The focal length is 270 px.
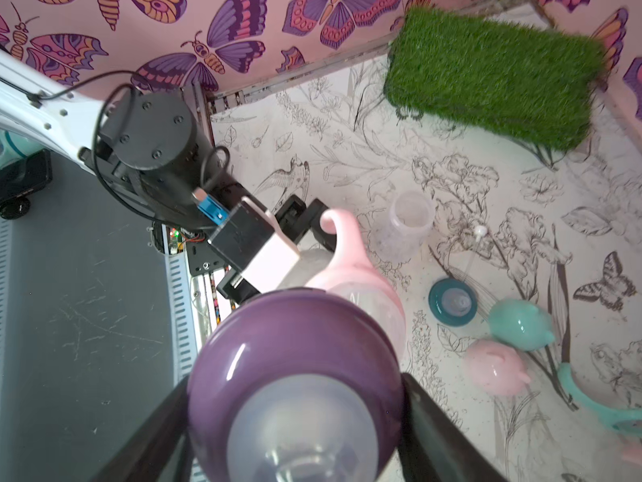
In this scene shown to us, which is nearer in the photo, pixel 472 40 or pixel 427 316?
pixel 427 316

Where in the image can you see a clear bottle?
[409,227]

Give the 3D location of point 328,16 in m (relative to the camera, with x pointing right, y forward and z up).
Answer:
(0.014, 0.571, 0.443)

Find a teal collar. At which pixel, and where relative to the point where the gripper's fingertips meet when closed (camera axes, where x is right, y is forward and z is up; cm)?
(453, 301), offset (20.4, 33.1, -3.5)

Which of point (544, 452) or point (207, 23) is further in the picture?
point (207, 23)

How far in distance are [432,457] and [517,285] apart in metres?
0.477

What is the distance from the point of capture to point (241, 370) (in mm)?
69

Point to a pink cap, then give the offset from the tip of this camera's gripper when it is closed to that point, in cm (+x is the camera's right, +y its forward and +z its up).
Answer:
(494, 372), offset (23.6, 29.0, -11.3)

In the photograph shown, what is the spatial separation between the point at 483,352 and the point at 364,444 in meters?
0.409

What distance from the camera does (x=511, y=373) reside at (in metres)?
0.380

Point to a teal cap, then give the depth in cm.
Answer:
(519, 325), 40.2 cm

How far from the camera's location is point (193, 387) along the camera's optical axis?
74mm

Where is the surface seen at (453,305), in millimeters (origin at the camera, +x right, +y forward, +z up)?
(194, 426, -90)

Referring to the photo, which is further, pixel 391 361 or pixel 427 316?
pixel 427 316

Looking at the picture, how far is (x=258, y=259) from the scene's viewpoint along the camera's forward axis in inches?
5.94

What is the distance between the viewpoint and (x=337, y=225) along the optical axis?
18.1 centimetres

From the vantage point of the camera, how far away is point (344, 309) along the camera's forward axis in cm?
7.9

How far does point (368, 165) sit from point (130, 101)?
1.350ft

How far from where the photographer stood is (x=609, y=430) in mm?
405

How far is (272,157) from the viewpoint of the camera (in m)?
0.540

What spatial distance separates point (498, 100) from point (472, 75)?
0.068 metres

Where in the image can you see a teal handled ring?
(626, 417)
